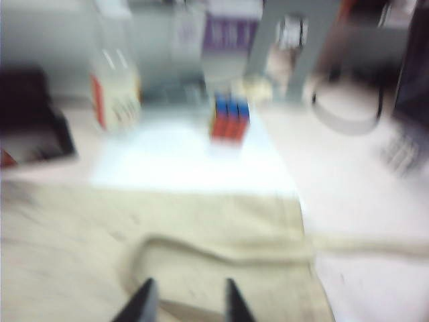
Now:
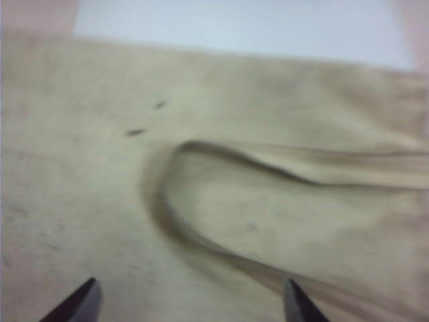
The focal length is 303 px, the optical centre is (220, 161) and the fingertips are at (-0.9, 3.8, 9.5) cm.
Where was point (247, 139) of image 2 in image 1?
[189, 236]
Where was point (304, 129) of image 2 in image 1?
[226, 229]
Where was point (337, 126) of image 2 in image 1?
[247, 227]
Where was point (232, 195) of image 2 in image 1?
[179, 272]
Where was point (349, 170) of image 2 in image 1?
[256, 252]
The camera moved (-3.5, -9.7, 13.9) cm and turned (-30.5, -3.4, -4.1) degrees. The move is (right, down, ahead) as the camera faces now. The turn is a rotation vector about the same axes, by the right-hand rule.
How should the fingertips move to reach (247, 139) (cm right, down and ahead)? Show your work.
In image 1: (189, 236)
Lens distortion: small
Without the rotation = (189, 236) rotated by (30.5, 3.4, 4.1) degrees = (208, 69)
Disparity in y = 69 - 139 = -70 px
Pixels from centre = 69 - 161 = -92 px
Depth = (focal length * move down - pixels from centre * move ahead) / disparity = (303 * (-9.7) - (-92) * 13.9) / (-70) = (-2939.1 - (-1278.8)) / (-70) = -1660.3 / (-70) = 23.7 cm
Right of the camera = (x - centre x) * depth / focal length = (247 - 220) * 23.7 / 303 = 2.1 cm
Down from the camera = (y - centre y) * depth / focal length = (139 - 161) * 23.7 / 303 = -1.7 cm
Offset = (right, down, depth) - fingertips = (2.1, -1.7, 23.7) - (-0.9, 3.8, 9.5) = (3.0, -5.5, 14.2) cm
Between the fingers? no
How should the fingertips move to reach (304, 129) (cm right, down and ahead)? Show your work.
In image 1: (226, 229)
Lens distortion: small
Without the rotation = (226, 229) rotated by (30.5, 3.4, 4.1) degrees = (246, 64)
Disparity in y = 64 - 129 = -65 px
Pixels from centre = 64 - 161 = -97 px
Depth = (focal length * move down - pixels from centre * move ahead) / disparity = (303 * (-9.7) - (-97) * 13.9) / (-65) = (-2939.1 - (-1348.3)) / (-65) = -1590.8 / (-65) = 24.5 cm
Right of the camera = (x - centre x) * depth / focal length = (304 - 220) * 24.5 / 303 = 6.8 cm
Down from the camera = (y - centre y) * depth / focal length = (129 - 161) * 24.5 / 303 = -2.6 cm
Offset = (right, down, depth) - fingertips = (6.8, -2.6, 24.5) - (-0.9, 3.8, 9.5) = (7.7, -6.4, 15.0) cm
Between the fingers? no
